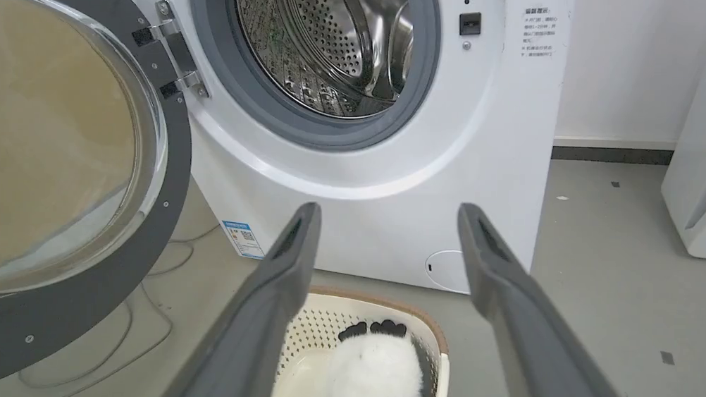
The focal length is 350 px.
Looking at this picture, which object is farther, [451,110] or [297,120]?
[297,120]

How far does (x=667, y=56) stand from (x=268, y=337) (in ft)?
3.15

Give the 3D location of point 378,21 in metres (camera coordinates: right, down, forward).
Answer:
(0.056, -0.387, 0.748)

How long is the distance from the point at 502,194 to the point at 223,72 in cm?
44.0

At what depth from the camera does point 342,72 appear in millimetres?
816

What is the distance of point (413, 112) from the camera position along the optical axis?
44.9cm

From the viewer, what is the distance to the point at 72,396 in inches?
26.06

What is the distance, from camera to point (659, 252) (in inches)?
24.58

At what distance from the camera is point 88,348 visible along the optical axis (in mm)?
747

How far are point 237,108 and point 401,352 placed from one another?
0.44 m

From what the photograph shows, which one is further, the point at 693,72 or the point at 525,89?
the point at 693,72

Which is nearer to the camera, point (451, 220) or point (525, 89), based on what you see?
point (525, 89)

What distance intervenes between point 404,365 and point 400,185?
0.814 ft

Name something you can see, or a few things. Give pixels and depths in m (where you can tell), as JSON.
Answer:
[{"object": "cable", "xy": [110, 359]}, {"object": "machine", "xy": [370, 175], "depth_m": 0.541}, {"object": "door", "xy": [3, 345]}]

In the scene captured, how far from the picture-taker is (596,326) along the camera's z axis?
549 mm

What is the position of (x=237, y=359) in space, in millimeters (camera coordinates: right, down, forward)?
(-22, 31, 69)

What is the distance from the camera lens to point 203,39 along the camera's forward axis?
0.50m

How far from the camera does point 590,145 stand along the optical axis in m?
0.84
